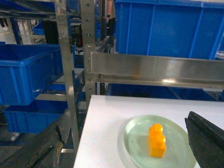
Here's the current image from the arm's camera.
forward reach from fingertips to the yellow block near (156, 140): 138 mm
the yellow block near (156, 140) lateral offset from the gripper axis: 87 mm right
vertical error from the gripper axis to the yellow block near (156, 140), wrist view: 198 mm down
